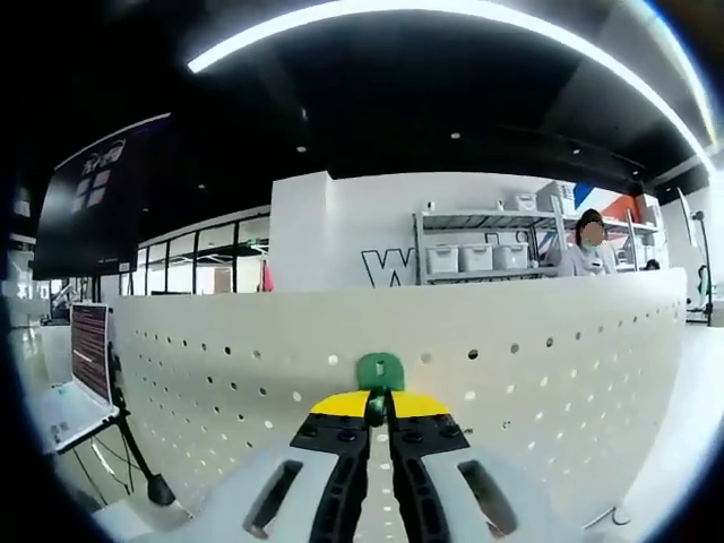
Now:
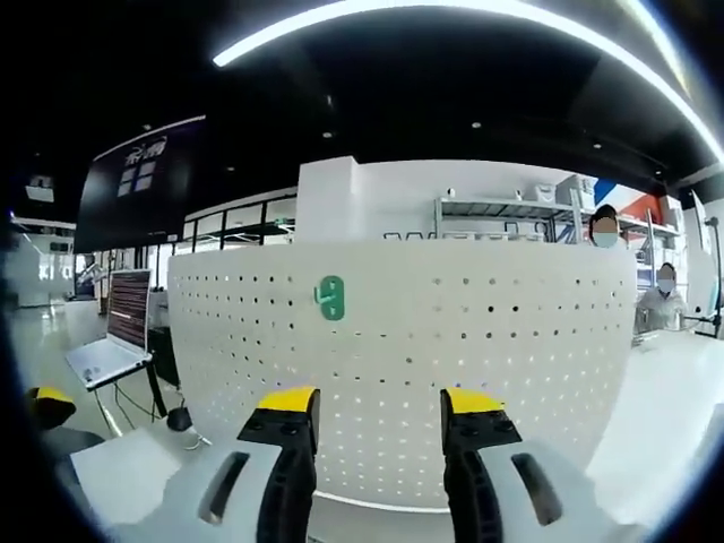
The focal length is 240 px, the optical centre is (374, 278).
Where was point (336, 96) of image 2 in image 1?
[311, 109]
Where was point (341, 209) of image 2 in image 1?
[316, 228]
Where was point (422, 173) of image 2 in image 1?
[399, 187]
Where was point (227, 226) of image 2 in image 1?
[200, 247]
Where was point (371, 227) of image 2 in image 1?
[348, 245]
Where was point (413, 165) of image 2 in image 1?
[390, 179]
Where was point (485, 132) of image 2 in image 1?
[464, 143]
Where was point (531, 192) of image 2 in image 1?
[511, 202]
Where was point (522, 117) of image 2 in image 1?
[501, 125]
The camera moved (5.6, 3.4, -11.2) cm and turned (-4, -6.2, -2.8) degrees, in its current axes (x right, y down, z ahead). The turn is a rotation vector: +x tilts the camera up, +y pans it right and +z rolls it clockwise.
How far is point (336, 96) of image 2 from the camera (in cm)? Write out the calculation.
Match in image 1: (311, 109)
Lens distortion: too large to triangulate
Depth by eye ≈ 187.2 cm
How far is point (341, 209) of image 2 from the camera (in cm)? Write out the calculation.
Match in image 1: (316, 228)
Lens distortion: small
With the camera's turn undone = (316, 228) rotated by (4, 6.2, 2.8) degrees = (345, 209)
Disparity in x = 345 − 341 = 4 px, too small to triangulate
Depth by eye ≈ 265.0 cm
